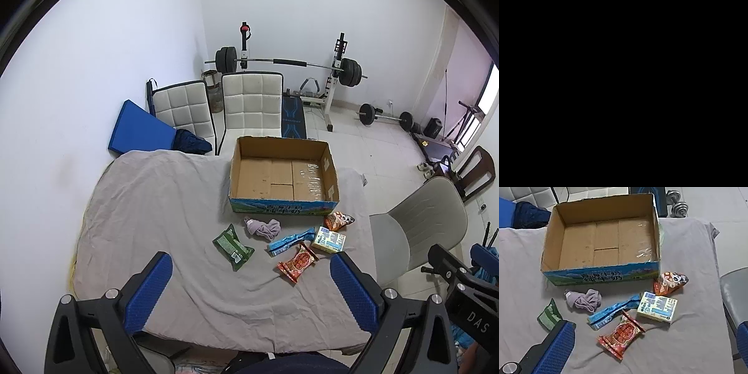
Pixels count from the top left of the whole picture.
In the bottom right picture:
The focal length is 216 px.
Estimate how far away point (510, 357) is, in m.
0.487
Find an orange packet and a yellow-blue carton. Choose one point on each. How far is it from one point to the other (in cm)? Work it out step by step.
Orange packet: at (669, 283), depth ≈ 61.0 cm
Yellow-blue carton: at (657, 306), depth ≈ 57.1 cm
Difference in the image plane ≈ 6.9 cm
Depth difference = 61.0 − 57.1 = 3.9 cm
Total distance = √(difference in the image plane² + depth difference²) = √(6.9² + 3.9²) = 7.9 cm
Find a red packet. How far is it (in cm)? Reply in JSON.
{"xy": [621, 335], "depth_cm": 53.4}
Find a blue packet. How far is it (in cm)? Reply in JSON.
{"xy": [614, 309], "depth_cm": 57.4}
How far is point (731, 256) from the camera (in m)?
1.840
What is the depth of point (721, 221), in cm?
206.7
